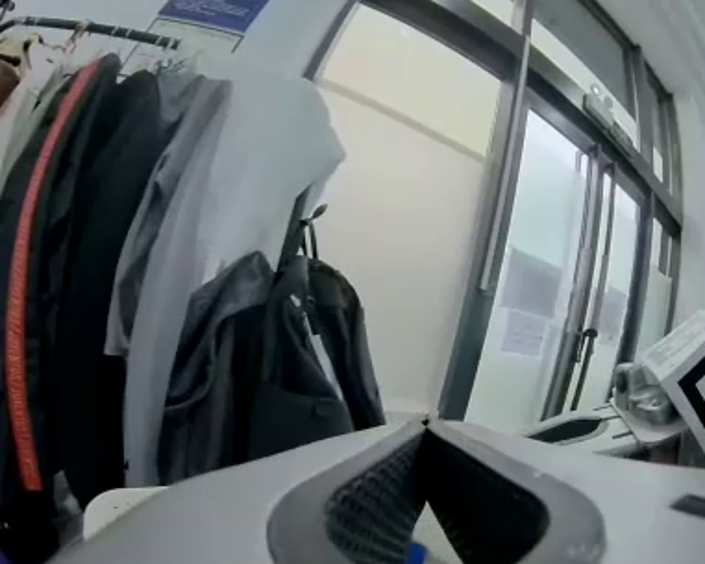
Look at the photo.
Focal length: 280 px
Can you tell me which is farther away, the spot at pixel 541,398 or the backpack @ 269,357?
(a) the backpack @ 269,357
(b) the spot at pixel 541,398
b
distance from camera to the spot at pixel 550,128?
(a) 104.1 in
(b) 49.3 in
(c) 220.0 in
b
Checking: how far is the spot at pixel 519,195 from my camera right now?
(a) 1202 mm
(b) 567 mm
a
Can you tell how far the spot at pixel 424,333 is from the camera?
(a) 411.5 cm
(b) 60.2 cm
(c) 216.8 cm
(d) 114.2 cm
d
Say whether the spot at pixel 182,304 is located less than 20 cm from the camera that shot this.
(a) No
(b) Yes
a
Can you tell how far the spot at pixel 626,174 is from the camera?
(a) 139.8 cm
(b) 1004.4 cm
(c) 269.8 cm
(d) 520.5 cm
a
